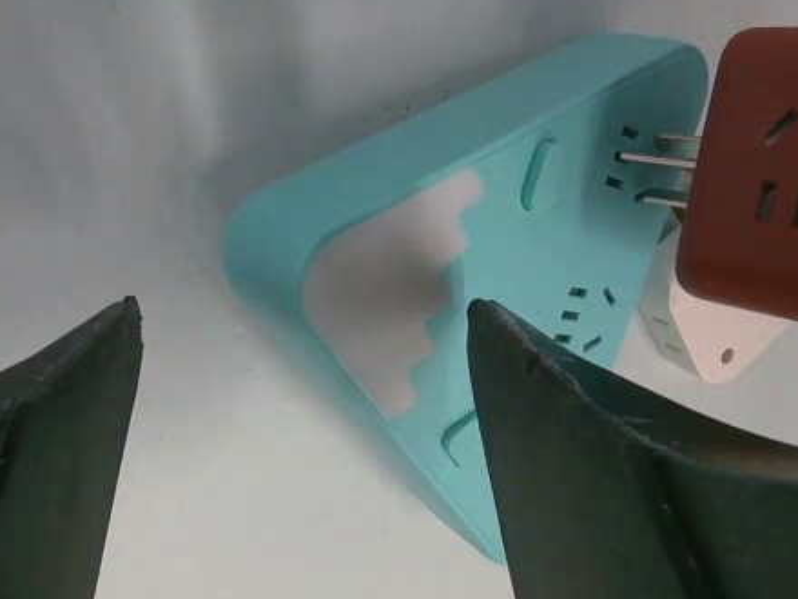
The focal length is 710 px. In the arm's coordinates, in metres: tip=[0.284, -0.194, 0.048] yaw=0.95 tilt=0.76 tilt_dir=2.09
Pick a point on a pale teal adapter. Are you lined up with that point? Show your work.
Pale teal adapter: pixel (499, 196)
Going straight down, the gripper lands at: (302, 312)
Offset right in the picture ≈ 0.045 m
Offset up in the picture ≈ 0.023 m
Picture right, in the arm's axes = (cos(yaw), sin(yaw)) = (cos(0.95), sin(0.95)) = (0.582, 0.813)
Picture up, in the arm's axes = (-sin(yaw), cos(yaw)) = (-0.813, 0.582)
Move = offset right * picture right + offset up * picture up = 0.045 * (0.582, 0.813) + 0.023 * (-0.813, 0.582) = (0.007, 0.050) m
Target = tip + move = (0.284, -0.194) + (0.007, 0.050) = (0.291, -0.144) m
Distance to move = sqrt(0.007^2 + 0.050^2) = 0.050 m
Lined up (within 0.02 m)? 0.050 >= 0.02, so no
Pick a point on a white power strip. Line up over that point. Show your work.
White power strip: pixel (710, 340)
Going straight down, the gripper lands at: (302, 312)
Offset right in the picture ≈ 0.152 m
Offset up in the picture ≈ -0.036 m
Picture right, in the arm's axes = (cos(yaw), sin(yaw)) = (cos(0.95), sin(0.95)) = (0.582, 0.813)
Picture up, in the arm's axes = (-sin(yaw), cos(yaw)) = (-0.813, 0.582)
Move = offset right * picture right + offset up * picture up = 0.152 * (0.582, 0.813) + (-0.036) * (-0.813, 0.582) = (0.118, 0.103) m
Target = tip + move = (0.284, -0.194) + (0.118, 0.103) = (0.402, -0.091) m
Distance to move = sqrt(0.118^2 + 0.103^2) = 0.157 m
Lined up before the move (within 0.02 m)? 0.157 >= 0.02, so no
